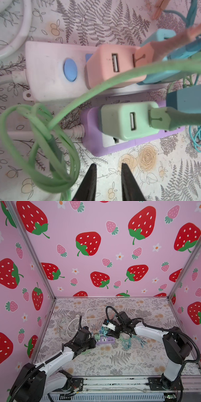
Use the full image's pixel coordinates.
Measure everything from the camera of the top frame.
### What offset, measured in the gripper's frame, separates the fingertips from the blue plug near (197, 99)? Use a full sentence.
To land the fingertips on the blue plug near (197, 99), translate the gripper 3.0 inches right, 2.0 inches up and 1.0 inches forward.

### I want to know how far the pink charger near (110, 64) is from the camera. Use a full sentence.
The range from the camera to the pink charger near (110, 64) is 3.0 inches.

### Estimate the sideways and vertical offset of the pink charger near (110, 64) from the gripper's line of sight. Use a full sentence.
Getting the TCP in line with the pink charger near (110, 64) takes 0.1 inches right and 3.0 inches up.

